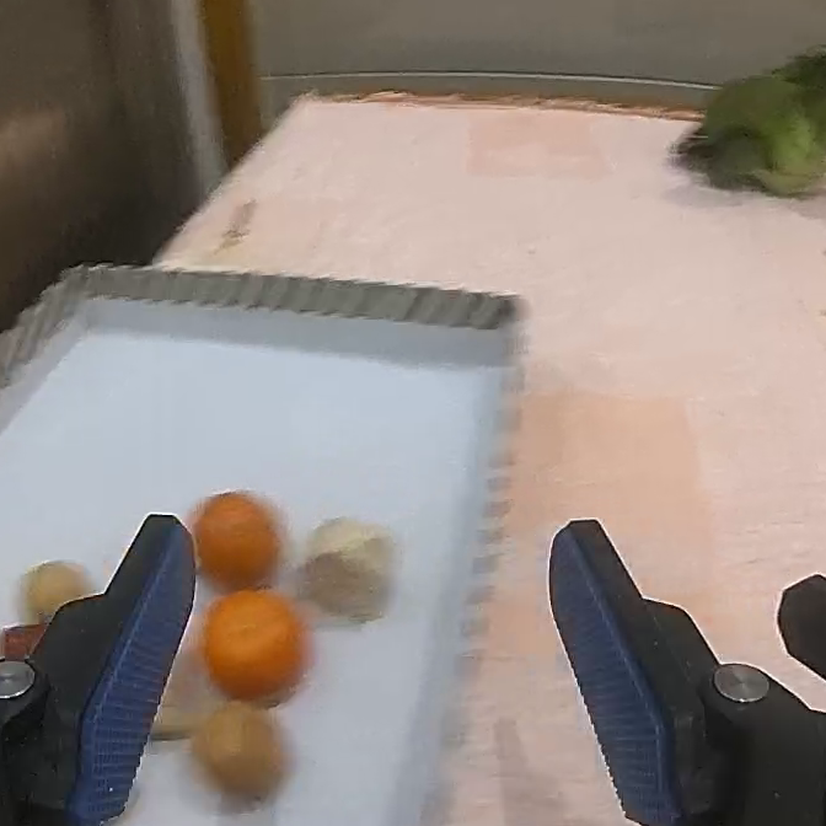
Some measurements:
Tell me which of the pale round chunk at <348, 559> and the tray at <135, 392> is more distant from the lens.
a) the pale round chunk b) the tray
b
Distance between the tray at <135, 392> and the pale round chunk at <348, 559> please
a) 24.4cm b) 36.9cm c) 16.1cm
c
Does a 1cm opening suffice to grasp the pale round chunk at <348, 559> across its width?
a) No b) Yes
a
